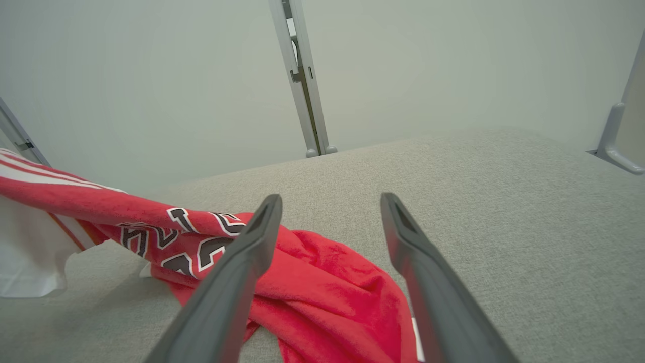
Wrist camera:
Q: Now find how far the surface at x=496, y=171 is from the surface at x=166, y=92. Give it in cm.
A: about 90.3 cm
Q: From the camera's viewpoint, is the surface at x=316, y=306 closer in than the surface at x=496, y=171? Return a boolean.
A: true
Q: Measure how far the surface at x=255, y=153 and the surface at x=349, y=89 are from each other. Give it in cm.
A: about 39.1 cm
